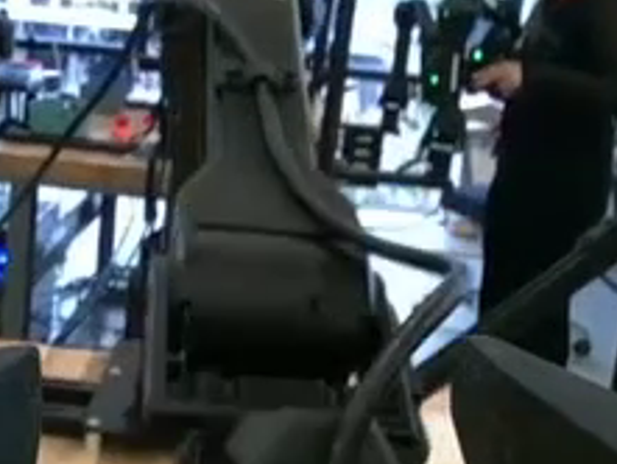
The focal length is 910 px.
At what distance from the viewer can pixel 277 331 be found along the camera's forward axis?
11.22 inches

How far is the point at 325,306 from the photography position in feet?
0.96

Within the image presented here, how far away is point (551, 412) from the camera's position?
0.09 meters

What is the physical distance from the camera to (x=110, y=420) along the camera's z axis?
2.333 ft

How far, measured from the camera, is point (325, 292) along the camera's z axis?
30.0 cm

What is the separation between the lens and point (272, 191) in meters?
0.33

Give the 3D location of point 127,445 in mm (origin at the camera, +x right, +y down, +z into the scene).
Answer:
(-148, 173, 719)

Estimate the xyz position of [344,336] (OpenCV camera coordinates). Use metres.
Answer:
(0.010, 0.033, 0.288)

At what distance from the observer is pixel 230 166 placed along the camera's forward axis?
0.34 m

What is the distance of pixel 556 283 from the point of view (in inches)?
28.75

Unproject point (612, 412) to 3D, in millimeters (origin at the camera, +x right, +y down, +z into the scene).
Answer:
(27, 16, 87)

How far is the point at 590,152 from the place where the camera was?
2194mm

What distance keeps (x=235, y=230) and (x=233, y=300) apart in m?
0.04
